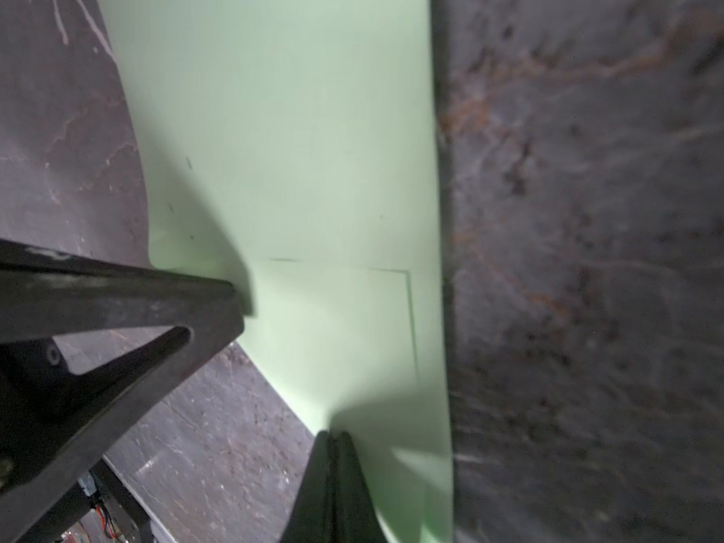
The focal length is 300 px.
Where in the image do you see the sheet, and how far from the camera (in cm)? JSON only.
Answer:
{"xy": [296, 164], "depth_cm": 7.0}

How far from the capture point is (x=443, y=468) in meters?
0.079

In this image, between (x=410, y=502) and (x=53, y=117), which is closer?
(x=410, y=502)

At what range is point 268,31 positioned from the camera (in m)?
0.063

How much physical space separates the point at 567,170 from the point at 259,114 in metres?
0.063

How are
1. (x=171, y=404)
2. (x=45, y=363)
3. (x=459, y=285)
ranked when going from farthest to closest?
(x=171, y=404) → (x=45, y=363) → (x=459, y=285)

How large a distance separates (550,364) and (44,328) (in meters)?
0.106

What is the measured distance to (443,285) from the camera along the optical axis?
65 mm

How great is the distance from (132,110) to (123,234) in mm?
52

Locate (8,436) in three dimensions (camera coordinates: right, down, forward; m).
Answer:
(-0.086, 0.038, 0.066)

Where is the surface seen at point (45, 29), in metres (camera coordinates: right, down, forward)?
(-0.118, -0.084, 0.103)

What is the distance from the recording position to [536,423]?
0.065 m

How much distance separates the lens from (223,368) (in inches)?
4.55

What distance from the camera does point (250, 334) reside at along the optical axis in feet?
0.326

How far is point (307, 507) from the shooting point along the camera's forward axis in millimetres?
63

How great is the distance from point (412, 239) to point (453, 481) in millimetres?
60

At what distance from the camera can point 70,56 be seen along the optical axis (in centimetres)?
10.0

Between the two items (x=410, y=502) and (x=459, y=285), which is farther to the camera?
(x=410, y=502)
